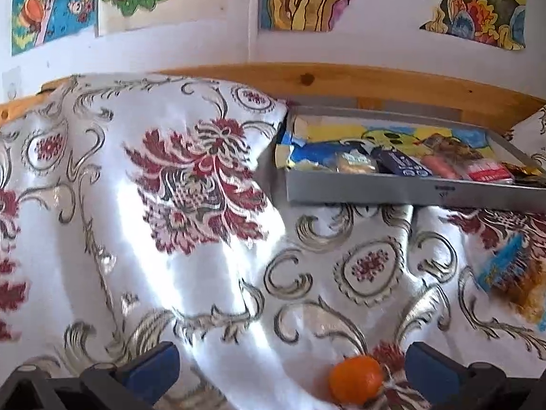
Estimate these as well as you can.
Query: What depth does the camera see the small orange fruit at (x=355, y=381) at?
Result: 223 mm.
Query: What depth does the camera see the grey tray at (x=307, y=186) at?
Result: 357 mm.
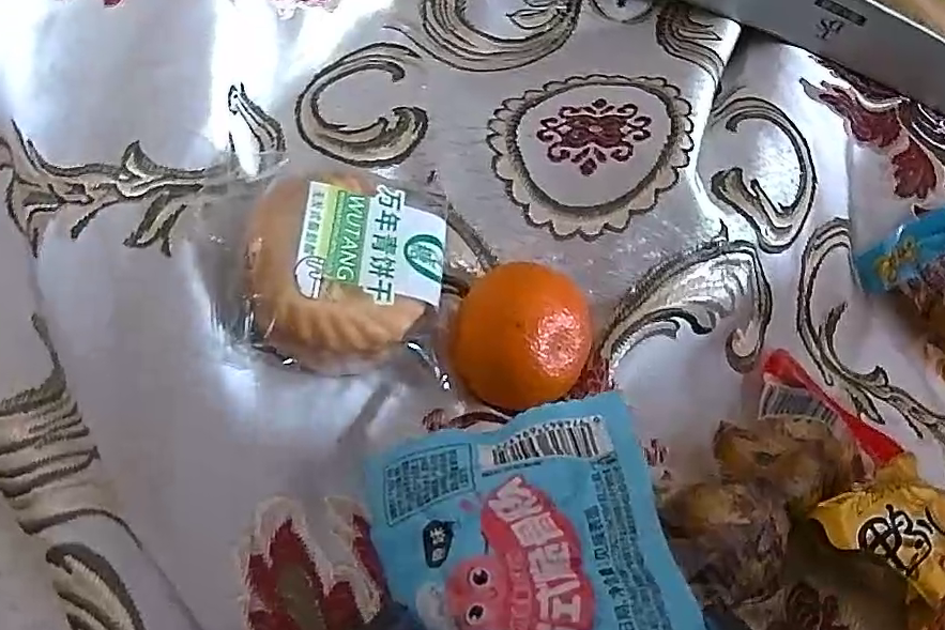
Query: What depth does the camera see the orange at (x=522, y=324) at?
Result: 196 mm.
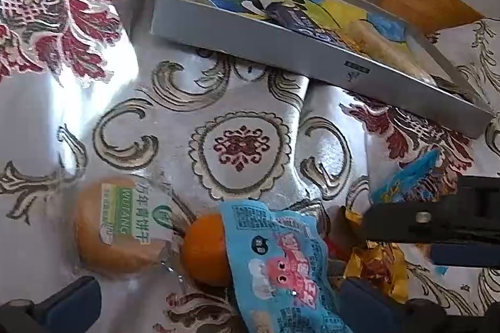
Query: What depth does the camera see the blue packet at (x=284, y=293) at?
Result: 172 mm.
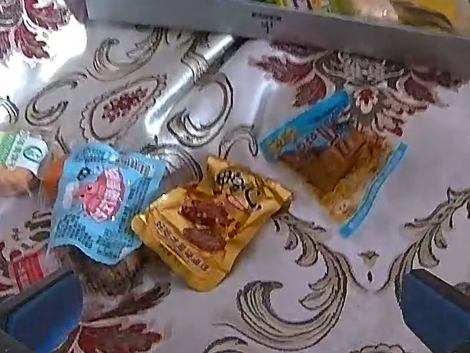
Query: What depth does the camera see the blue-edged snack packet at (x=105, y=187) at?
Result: 301 mm.
